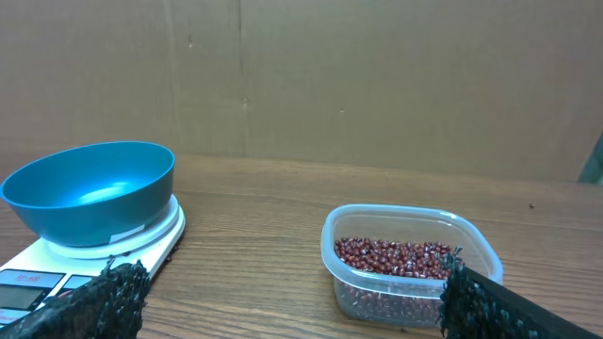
Input: What is the separation between the fingertips and the blue bowl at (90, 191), in cm? Format: JSON
Output: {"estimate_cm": 41.2}
Input: gripper pushed 8 centimetres where it points... still short of the white scale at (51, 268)? Format: JSON
Output: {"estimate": true}
Input: how far sideways is the white scale from the tool tip
I need it in cm. Format: JSON Use signs: + is right.
Output: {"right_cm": -25.6}
